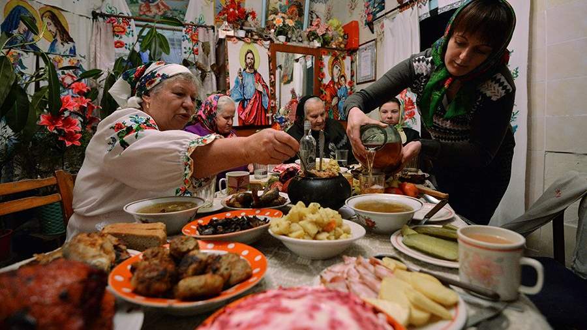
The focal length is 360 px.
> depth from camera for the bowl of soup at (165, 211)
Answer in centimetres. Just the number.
78.7
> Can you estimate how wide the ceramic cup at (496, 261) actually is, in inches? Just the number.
3.4
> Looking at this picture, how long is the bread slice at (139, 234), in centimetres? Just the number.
11.8
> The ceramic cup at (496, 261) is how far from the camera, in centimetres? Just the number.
48.0
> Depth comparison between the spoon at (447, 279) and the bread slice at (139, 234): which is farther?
bread slice
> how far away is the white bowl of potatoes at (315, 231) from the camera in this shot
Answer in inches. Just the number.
24.3
